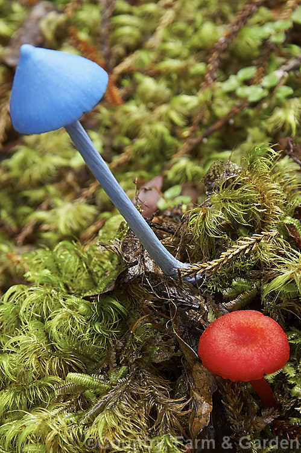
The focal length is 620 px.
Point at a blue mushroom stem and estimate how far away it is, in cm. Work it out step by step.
Location: (123, 202)
Edge pixels: (69, 124), (176, 276)
Size in the image = √((176 - 69)² + (276 - 124)²) = 186 px
Physical size ≈ 5.0 cm
Depth = focal length × physical size / size in the image = 620 × 5.0 / 186 = 16.7 cm
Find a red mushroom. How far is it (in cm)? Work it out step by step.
Location: (245, 350)
Edge pixels: (208, 325), (277, 370)
Size in the image = √((277 - 208)² + (370 - 325)²) = 82 px
Physical size ≈ 2.0 cm
Depth = focal length × physical size / size in the image = 620 × 2.0 / 82 = 15.1 cm
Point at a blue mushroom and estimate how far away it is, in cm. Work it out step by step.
Location: (63, 106)
Edge pixels: (25, 44), (189, 279)
Size in the image = √((189 - 25)² + (279 - 44)²) = 287 px
Physical size ≈ 6.9 cm
Depth = focal length × physical size / size in the image = 620 × 6.9 / 287 = 14.9 cm
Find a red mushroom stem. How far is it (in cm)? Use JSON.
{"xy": [264, 392], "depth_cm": 16.3}
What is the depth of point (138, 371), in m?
0.176
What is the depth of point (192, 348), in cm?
17.0
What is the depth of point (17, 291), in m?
0.203
